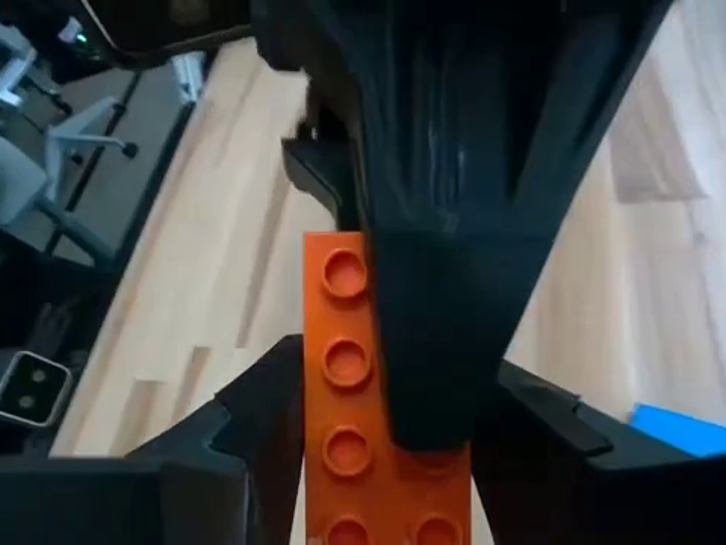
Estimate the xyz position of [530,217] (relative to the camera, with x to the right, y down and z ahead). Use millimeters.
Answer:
(25, -8, 75)

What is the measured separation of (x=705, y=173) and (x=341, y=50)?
0.276 meters

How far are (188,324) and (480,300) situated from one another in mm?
310

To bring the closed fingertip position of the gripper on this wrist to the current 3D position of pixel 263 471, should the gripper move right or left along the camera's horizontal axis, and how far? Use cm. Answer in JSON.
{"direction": "left", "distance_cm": 1.8}

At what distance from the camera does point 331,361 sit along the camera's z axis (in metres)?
0.088

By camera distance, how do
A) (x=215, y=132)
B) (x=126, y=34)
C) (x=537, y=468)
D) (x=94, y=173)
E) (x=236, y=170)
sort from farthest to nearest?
(x=94, y=173)
(x=215, y=132)
(x=236, y=170)
(x=126, y=34)
(x=537, y=468)

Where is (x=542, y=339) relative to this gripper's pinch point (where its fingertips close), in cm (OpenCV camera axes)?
(8.7, 1.5, 14.7)

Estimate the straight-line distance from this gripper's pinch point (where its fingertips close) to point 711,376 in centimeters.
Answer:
18.9

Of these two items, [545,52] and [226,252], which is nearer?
[545,52]

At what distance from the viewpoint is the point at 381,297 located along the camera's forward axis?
0.074 metres

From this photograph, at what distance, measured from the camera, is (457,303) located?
7.5 centimetres

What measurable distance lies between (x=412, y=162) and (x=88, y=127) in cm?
284.8

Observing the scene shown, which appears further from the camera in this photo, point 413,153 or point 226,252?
point 226,252

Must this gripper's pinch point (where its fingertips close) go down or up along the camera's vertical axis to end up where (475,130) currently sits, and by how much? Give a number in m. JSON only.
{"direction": "up", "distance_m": 0.040}

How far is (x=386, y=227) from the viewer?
0.238ft

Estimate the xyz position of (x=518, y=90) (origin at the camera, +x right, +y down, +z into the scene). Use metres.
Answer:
(0.023, -0.027, 0.075)

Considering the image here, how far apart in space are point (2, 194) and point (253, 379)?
80.4 centimetres

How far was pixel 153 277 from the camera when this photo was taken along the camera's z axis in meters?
0.387

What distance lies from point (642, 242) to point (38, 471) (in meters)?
0.288

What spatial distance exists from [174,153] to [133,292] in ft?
0.511

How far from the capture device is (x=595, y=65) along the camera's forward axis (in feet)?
0.240

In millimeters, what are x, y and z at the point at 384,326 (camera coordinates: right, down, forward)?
(3, 8, 75)

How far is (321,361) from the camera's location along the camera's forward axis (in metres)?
0.088

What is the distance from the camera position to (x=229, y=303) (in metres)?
0.344

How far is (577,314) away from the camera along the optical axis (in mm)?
258

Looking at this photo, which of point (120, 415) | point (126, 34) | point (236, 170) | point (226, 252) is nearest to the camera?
point (126, 34)
